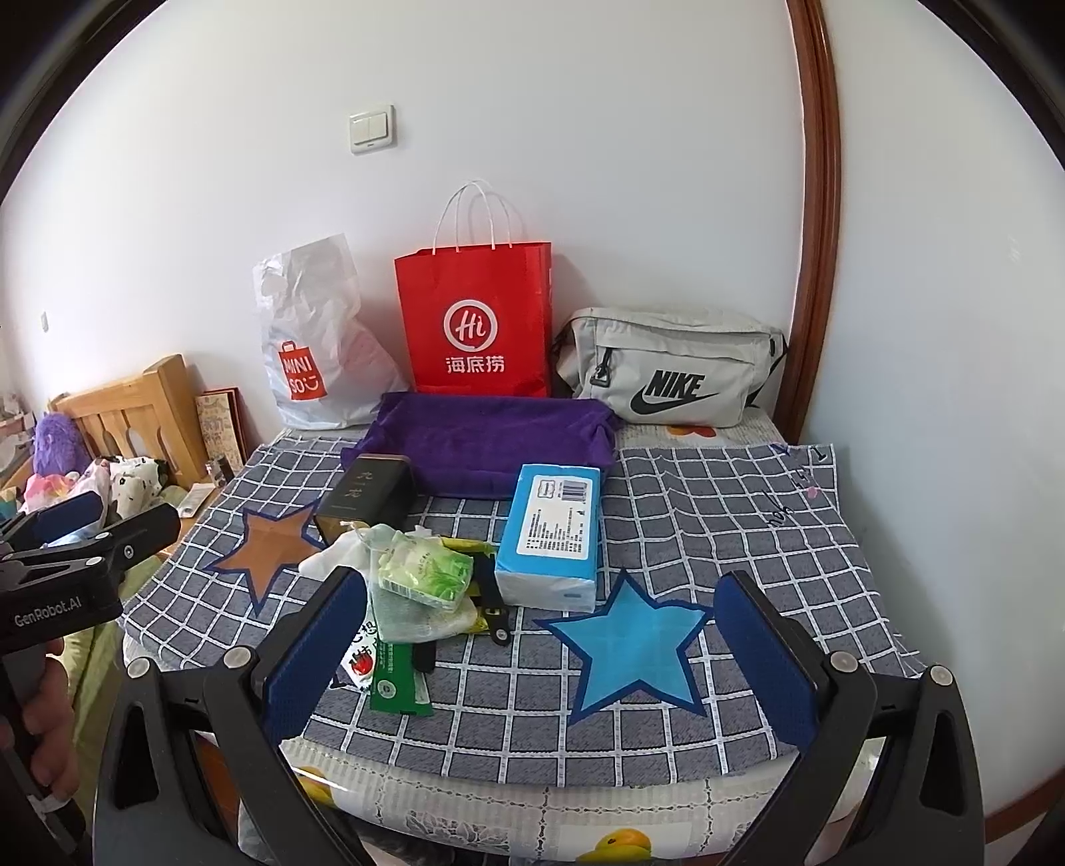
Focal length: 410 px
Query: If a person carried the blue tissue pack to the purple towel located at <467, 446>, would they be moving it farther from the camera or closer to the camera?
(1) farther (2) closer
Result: 1
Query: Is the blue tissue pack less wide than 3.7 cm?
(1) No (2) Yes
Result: 1
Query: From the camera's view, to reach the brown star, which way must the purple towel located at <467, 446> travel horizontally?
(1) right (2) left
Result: 2
